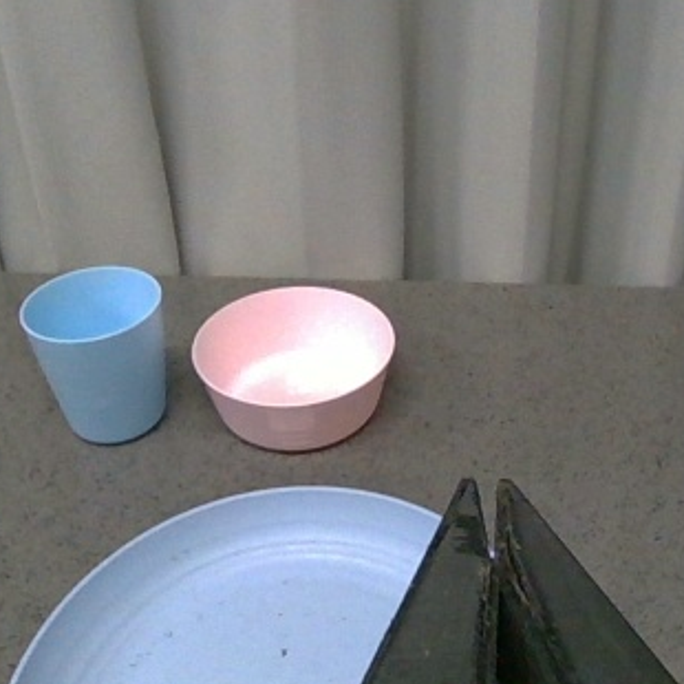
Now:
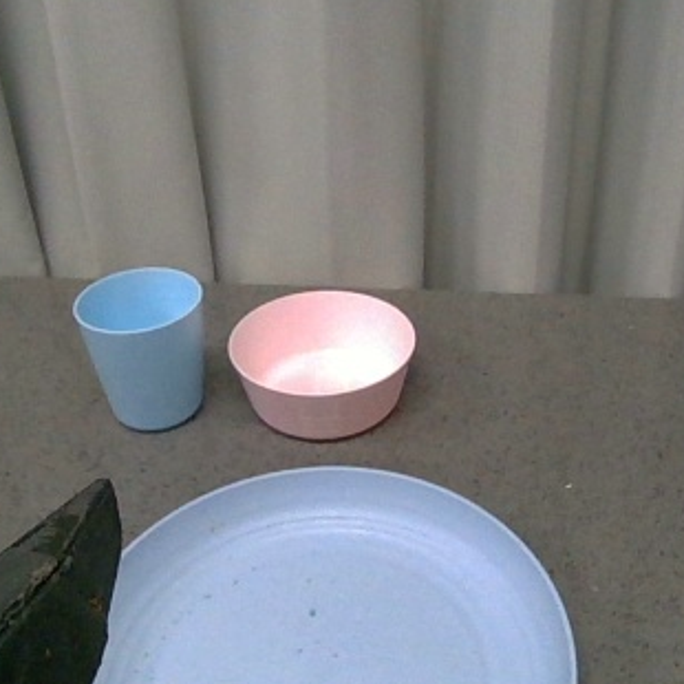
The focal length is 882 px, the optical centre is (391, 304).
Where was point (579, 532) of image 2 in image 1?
[574, 552]
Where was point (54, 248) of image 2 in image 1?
[7, 240]
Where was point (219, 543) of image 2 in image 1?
[181, 575]
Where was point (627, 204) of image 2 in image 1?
[620, 188]
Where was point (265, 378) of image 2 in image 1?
[232, 386]
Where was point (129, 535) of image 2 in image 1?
[84, 564]
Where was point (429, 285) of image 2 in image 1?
[410, 276]
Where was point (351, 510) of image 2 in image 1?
[327, 534]
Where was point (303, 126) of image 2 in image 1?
[271, 109]
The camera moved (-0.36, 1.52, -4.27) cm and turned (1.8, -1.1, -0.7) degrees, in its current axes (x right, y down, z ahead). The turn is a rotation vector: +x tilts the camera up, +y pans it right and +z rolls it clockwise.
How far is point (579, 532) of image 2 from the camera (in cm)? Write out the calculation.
Match in image 1: (574, 552)
Lens distortion: small
Without the rotation = (574, 552) rotated by (-1.8, 1.1, 0.7) degrees = (590, 586)
Disparity in y = 586 - 532 = 54 px
Pixels from centre = 586 - 304 = 282 px
Depth = (focal length * move down - pixels from centre * move ahead) / disparity = (882 * 1.52 - 282 * (-4.27)) / 54 = (1340.64 - (-1204.14)) / 54 = 2544.78 / 54 = 47.1 cm
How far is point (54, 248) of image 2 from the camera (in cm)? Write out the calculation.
Match in image 1: (7, 240)
Lens distortion: small
Without the rotation = (7, 240) rotated by (-1.8, 1.1, 0.7) degrees = (28, 264)
Disparity in x = 28 - 54 = -26 px
Pixels from centre = 28 - 391 = -363 px
Depth = (focal length * move right - pixels from centre * move ahead) / disparity = (882 * (-0.36) - (-363) * (-4.27)) / (-26) = (-317.52 - 1550.01) / (-26) = -1867.53 / (-26) = 71.8 cm
